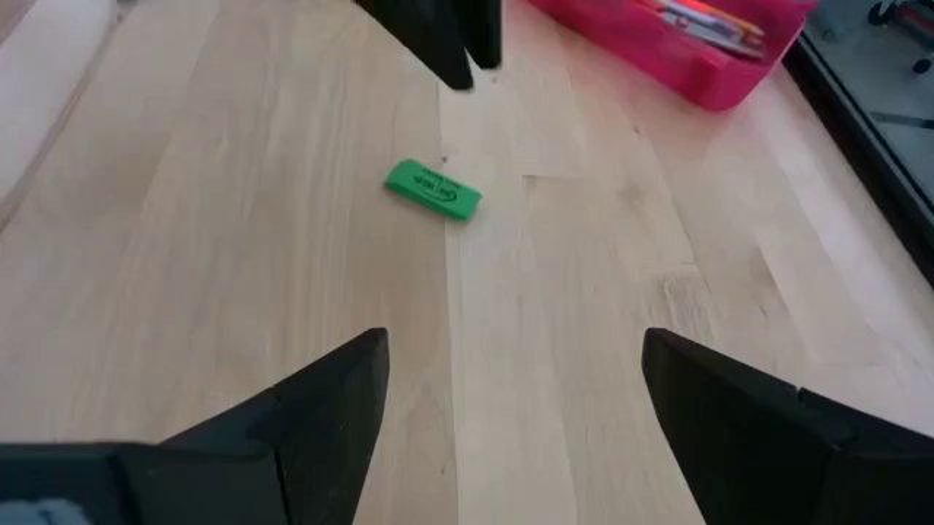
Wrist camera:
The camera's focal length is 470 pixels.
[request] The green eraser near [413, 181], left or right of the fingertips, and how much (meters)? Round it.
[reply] left 0.04 meters
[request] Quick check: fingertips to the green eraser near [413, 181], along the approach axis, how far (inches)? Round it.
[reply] roughly 6 inches
